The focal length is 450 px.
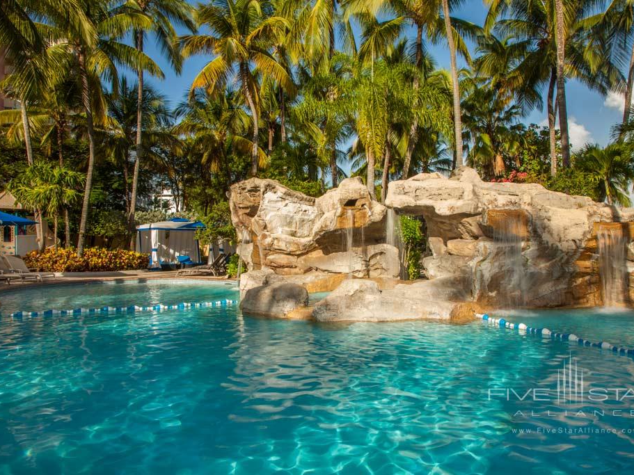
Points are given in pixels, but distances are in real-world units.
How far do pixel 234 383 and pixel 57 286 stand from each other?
1552cm

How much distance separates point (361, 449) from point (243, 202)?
12.7m

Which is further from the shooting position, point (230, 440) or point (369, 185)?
point (369, 185)

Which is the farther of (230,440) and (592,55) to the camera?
(592,55)

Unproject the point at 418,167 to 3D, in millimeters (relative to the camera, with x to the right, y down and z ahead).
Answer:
(7243, -4957, 31650)

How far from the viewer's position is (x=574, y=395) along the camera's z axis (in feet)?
17.3

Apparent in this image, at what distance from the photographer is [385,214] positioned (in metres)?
15.0

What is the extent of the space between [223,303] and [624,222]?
11207 mm

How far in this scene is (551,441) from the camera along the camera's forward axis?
13.6 feet

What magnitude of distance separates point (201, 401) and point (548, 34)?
25.2 meters

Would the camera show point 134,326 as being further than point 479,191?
No

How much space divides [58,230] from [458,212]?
26.2 m

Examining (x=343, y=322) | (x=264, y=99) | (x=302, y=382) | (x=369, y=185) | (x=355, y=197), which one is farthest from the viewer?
(x=264, y=99)

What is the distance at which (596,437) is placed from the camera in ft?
13.9

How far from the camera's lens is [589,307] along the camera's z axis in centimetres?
1164

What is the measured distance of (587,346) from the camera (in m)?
7.55

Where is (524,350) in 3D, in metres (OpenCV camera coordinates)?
(3.44, 1.88, 7.34)

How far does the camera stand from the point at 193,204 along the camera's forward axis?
32761mm

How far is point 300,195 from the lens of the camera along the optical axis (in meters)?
15.7

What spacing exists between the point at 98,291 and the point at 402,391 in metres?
14.5

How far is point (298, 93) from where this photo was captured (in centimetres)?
2440

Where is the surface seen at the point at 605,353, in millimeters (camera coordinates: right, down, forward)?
(4645, 1869, 7082)

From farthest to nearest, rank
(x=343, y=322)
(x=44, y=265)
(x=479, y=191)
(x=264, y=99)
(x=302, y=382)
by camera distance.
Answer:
(x=264, y=99)
(x=44, y=265)
(x=479, y=191)
(x=343, y=322)
(x=302, y=382)
